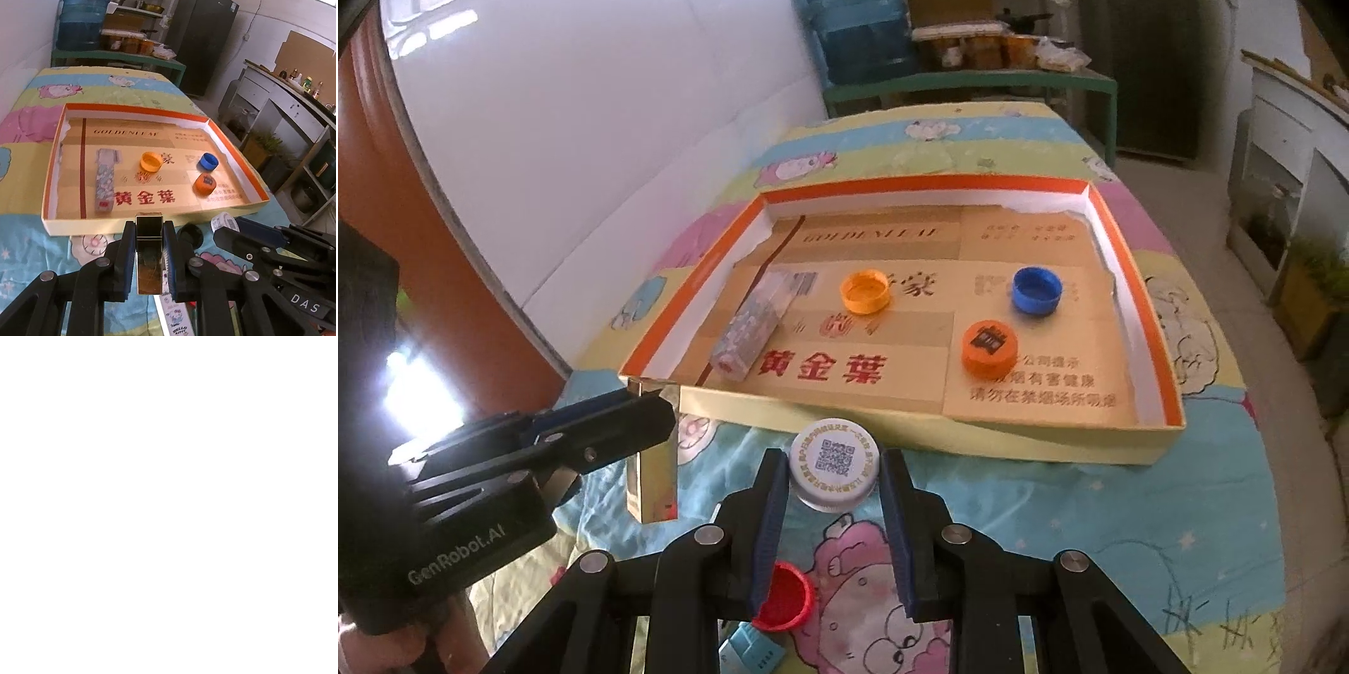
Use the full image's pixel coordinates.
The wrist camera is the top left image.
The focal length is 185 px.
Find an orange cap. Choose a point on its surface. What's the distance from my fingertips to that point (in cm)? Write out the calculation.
Where the fingertips would meet: pixel (149, 226), depth ≈ 13.1 cm
Orange cap: pixel (151, 161), depth ≈ 25.8 cm
Ahead = object depth - fingertip depth = 25.8 - 13.1 = 12.7 cm
Right of the fingertips ≈ 0.2 cm
Down from the fingertips ≈ -5.9 cm
Straight-line distance = sqrt(ahead^2 + right^2 + down^2) = sqrt(12.7^2 + 0.2^2 + (-5.9)^2) = 14.0 cm
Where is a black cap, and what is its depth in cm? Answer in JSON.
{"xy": [191, 234], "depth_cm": 18.8}
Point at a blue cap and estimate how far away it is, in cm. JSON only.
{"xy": [208, 161], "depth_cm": 30.3}
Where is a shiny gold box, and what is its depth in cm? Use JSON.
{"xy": [149, 254], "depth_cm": 11.2}
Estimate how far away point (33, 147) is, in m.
0.230
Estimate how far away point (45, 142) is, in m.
0.244
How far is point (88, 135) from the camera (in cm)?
27.3
